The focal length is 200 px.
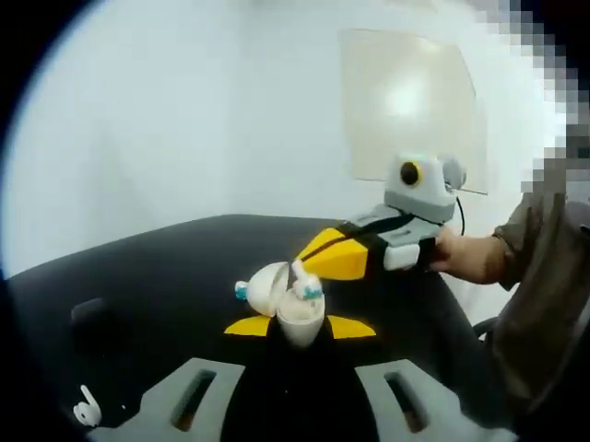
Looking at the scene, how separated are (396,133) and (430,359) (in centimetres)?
70.6

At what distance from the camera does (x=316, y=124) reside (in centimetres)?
67.0

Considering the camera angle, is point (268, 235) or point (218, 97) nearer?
point (268, 235)

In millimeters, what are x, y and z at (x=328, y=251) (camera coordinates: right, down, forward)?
(20, 18, 140)

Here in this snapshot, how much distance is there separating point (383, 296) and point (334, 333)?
0.401ft

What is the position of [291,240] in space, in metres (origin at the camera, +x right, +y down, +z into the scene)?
(-0.019, 0.029, 0.409)

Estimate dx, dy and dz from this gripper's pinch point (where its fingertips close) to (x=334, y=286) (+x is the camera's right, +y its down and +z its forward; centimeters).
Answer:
(4.0, 1.7, 8.8)

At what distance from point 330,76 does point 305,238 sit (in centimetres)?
66.4

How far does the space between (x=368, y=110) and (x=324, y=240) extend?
66.6 centimetres

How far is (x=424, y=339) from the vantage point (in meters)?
0.110

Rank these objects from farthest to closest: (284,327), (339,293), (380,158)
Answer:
(380,158)
(339,293)
(284,327)

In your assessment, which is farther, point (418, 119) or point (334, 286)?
point (418, 119)

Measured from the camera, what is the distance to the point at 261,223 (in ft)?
2.021

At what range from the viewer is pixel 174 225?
21.76 inches

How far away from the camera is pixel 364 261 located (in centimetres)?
13.6

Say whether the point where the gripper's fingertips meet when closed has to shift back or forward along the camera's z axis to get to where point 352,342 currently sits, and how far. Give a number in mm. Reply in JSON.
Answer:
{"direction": "back", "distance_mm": 47}

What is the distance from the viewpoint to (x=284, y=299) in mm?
103

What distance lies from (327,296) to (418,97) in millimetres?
784

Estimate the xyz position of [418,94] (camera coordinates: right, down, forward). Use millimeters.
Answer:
(455, -512, 516)

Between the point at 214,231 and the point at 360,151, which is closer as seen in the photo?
the point at 214,231

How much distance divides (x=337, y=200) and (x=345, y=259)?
0.589 metres

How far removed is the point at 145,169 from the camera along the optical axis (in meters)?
0.424

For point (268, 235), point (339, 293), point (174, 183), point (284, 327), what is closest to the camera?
point (284, 327)

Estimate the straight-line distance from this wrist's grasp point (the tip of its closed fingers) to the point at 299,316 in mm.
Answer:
29

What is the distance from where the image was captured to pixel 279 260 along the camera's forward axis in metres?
0.295

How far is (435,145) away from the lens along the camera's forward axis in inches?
21.40

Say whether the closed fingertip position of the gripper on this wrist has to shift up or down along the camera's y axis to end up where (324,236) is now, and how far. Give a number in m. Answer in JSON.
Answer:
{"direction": "up", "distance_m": 0.043}
